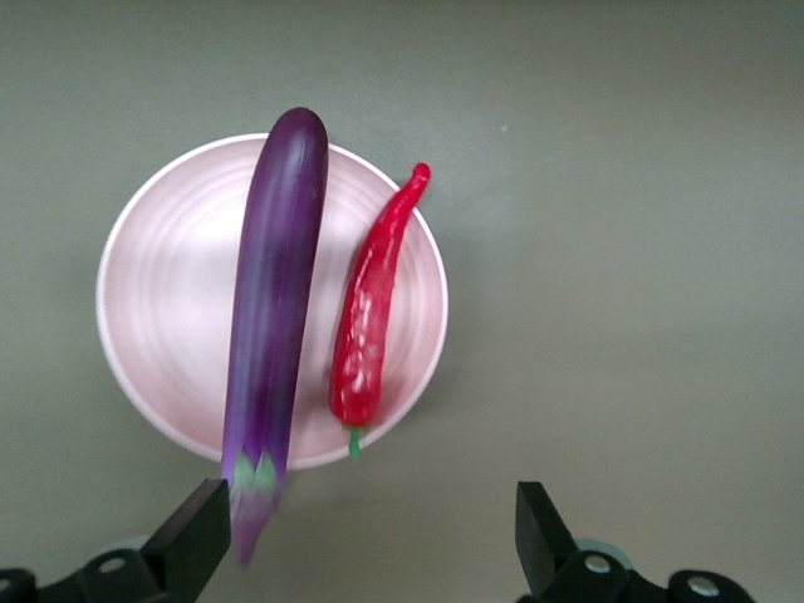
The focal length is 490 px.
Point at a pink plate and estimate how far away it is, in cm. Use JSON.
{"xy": [163, 313], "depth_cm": 28.6}
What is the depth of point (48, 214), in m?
0.272
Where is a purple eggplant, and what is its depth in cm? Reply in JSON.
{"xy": [270, 327], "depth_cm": 24.6}
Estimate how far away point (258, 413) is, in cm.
25.5
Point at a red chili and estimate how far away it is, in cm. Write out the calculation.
Position in the image: (369, 327)
Edge pixels: (345, 426), (398, 189)
Apparent span = sqrt((398 - 345)**2 + (426 - 189)**2) = 243 px
True span ~ 14.2 cm
Depth = focal length * true span / apparent span = 490 * 14.2 / 243 = 28.6 cm
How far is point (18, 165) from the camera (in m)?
0.267
